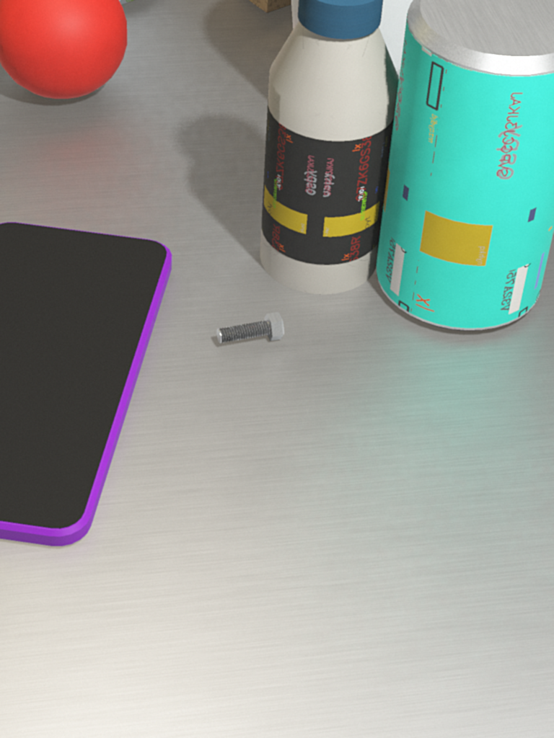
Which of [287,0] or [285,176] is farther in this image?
[287,0]

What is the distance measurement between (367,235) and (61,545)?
7.00 inches

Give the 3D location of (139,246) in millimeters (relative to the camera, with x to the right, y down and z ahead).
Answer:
(-55, -49, 590)

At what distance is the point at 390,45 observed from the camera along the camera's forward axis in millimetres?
613

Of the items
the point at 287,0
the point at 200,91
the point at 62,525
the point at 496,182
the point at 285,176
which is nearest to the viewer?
the point at 62,525

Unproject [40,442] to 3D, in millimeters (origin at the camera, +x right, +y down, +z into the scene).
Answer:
(-81, 25, 509)

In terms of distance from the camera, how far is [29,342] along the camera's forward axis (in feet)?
1.790

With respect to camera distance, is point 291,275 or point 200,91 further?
point 200,91

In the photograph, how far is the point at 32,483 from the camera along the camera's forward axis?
1.623ft

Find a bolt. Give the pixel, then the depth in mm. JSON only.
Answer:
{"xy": [254, 329], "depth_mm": 560}

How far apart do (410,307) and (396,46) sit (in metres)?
0.118

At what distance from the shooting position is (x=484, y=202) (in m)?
0.528

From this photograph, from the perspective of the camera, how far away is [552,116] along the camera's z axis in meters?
0.509

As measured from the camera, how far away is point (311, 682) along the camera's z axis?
45.2 centimetres

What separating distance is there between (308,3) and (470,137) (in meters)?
0.074

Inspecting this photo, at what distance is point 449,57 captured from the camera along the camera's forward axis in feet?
1.628

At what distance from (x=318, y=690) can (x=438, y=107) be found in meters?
0.202

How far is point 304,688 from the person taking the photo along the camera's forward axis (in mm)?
450
